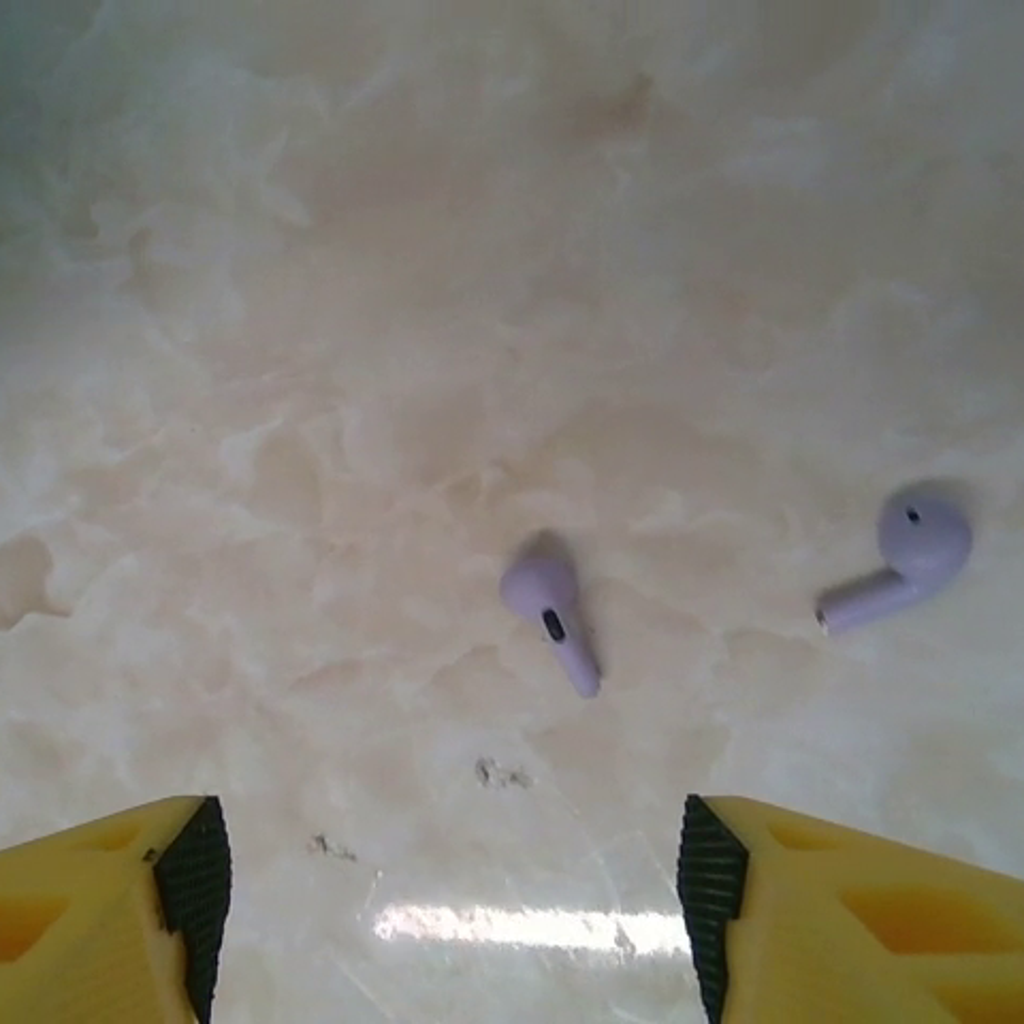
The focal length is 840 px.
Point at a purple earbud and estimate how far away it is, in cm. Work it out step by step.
Position in the image: (922, 532)
Edge pixels: (862, 624), (948, 501)
Apparent span = sqrt((948 - 862)**2 + (624 - 501)**2) = 150 px
Physical span ~ 2.9 cm
Depth = focal length * physical span / apparent span = 840 * 2.9 / 150 = 16.2 cm
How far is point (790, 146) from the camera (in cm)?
16.6
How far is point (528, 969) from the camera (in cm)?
20.2
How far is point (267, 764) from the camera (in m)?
0.227
